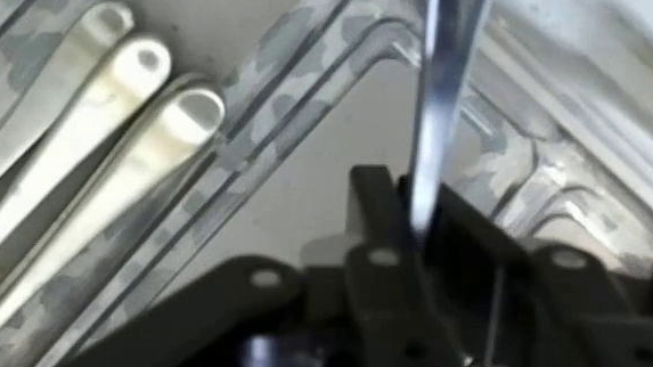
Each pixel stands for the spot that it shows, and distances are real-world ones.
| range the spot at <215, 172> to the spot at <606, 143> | 0.096 metres |
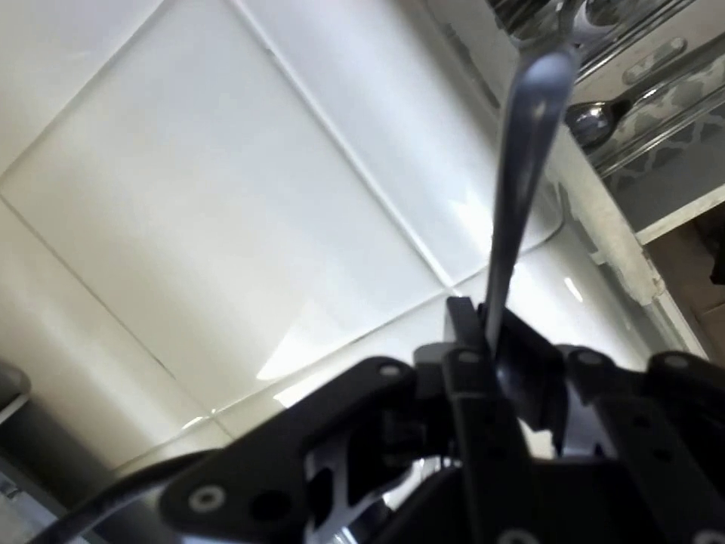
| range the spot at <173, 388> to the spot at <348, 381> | 0.213 metres |
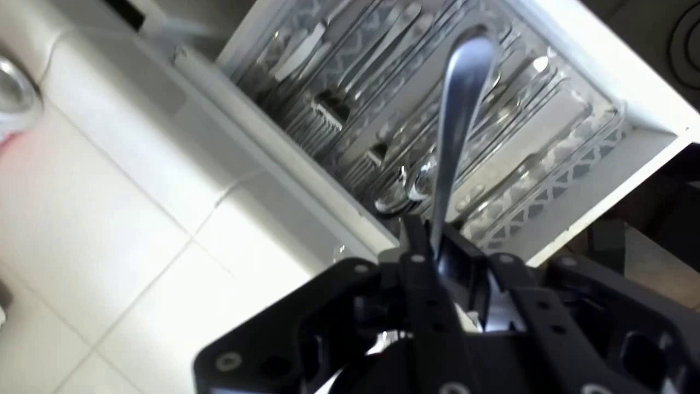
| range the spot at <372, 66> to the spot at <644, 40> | 0.879 metres |
